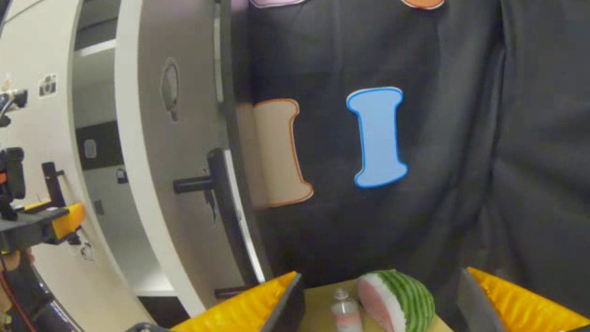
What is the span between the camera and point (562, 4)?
0.409 m

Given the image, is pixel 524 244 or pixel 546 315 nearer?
pixel 546 315

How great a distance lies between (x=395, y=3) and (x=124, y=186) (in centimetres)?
92.1

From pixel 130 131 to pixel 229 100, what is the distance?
0.814 feet

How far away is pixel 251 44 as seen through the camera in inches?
29.04

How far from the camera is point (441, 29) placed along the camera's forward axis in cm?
70.3

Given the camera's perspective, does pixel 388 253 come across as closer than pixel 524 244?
No

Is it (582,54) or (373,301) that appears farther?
(373,301)

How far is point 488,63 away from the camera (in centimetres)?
69.8

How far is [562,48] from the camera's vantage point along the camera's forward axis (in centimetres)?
46.1

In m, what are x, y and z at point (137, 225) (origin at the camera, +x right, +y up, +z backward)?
(-0.442, -0.180, -0.729)

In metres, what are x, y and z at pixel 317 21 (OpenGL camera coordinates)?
(0.041, 0.443, -0.733)

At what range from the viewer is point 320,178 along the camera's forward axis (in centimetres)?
86.2

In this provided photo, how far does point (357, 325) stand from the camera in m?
0.716

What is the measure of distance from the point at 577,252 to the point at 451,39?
2.607 feet

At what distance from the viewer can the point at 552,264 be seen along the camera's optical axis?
0.599 meters

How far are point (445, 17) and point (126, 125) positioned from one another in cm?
87.3

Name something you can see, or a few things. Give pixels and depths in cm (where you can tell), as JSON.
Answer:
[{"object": "small clear bottle", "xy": [346, 318]}, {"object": "watermelon slice", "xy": [400, 303], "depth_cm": 64.3}]
